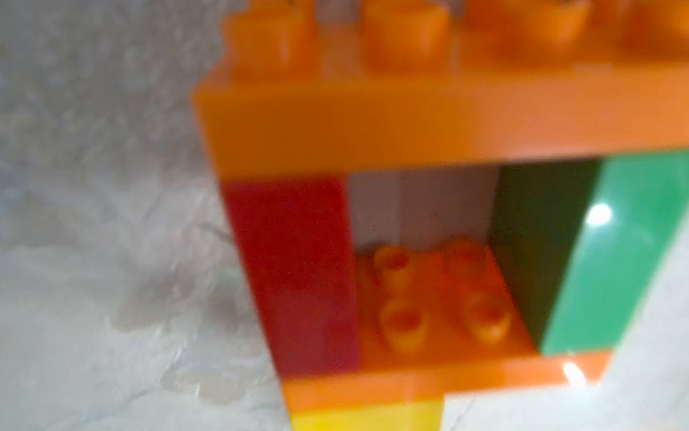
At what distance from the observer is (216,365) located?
11.3 cm

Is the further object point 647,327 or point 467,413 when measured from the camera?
point 467,413

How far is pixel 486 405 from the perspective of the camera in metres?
0.128

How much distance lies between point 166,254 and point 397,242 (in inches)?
2.05

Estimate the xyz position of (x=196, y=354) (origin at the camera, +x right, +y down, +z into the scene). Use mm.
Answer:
(-41, 37, 110)

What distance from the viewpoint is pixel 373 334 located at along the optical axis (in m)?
0.069

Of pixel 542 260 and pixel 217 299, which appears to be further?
pixel 217 299

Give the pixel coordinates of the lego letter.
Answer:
(448, 115)

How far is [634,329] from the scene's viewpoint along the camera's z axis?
0.107 metres

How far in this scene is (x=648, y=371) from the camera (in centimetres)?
11.9

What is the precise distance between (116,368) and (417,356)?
92 millimetres

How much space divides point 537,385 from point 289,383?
0.046m

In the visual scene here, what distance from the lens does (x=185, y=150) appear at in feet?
0.255

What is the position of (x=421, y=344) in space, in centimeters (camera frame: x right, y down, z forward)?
(1.4, 2.2, 6.7)

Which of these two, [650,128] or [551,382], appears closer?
[650,128]

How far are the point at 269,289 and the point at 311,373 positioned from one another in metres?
0.019

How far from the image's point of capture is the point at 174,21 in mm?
66

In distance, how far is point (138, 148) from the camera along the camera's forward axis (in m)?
0.077
